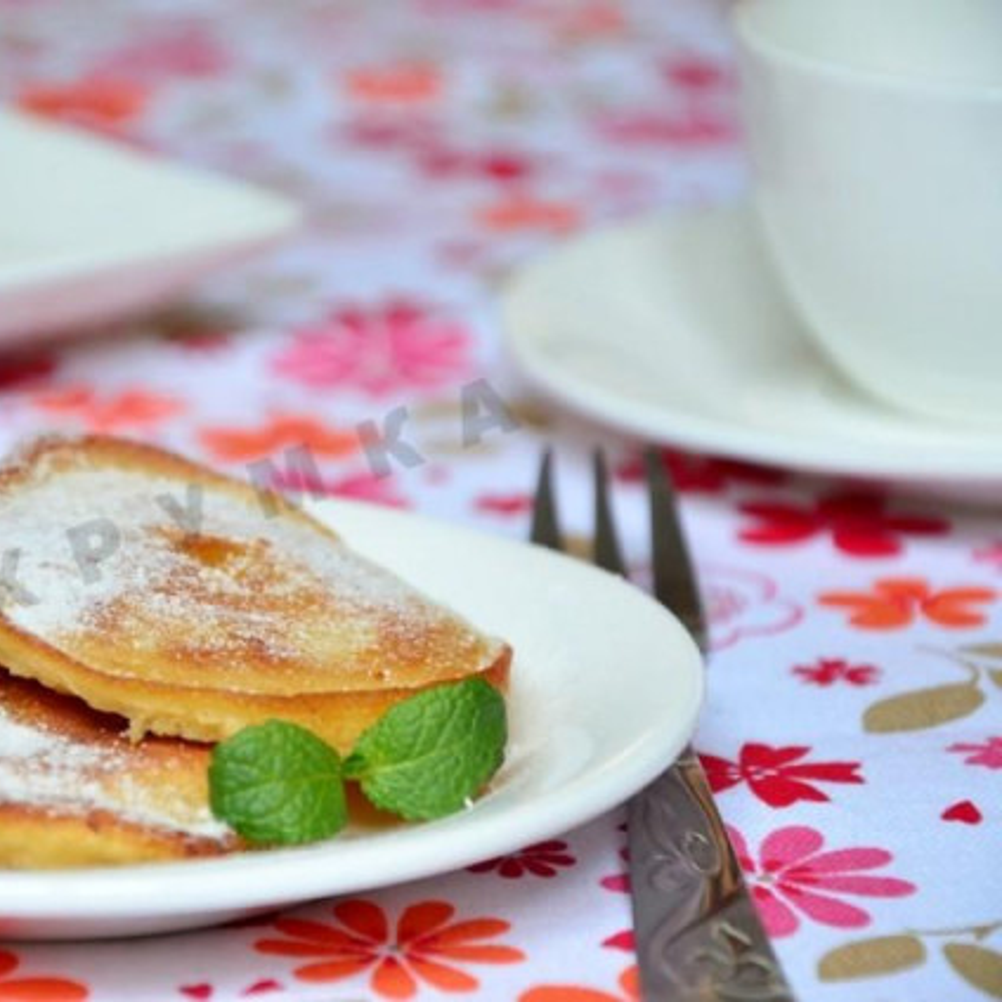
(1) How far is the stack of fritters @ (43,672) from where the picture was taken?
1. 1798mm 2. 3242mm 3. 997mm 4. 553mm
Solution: 4.
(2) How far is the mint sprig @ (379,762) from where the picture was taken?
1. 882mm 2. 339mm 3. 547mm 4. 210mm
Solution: 3.
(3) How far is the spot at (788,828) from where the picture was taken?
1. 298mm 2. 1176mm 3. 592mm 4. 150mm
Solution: 3.
